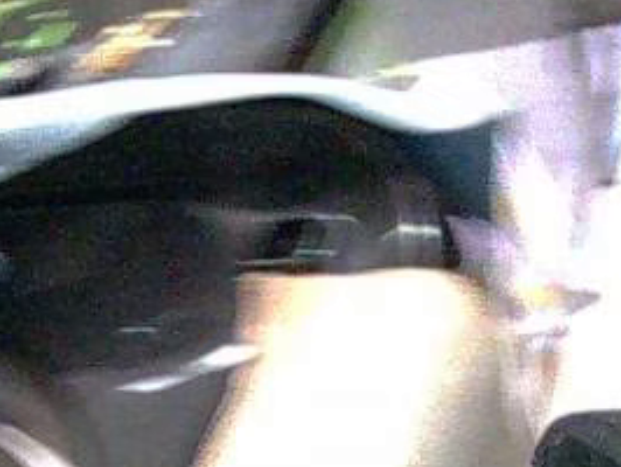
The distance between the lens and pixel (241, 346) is 35 centimeters.
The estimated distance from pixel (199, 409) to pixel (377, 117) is 12 centimeters.
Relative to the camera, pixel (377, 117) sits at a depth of 34 centimeters.
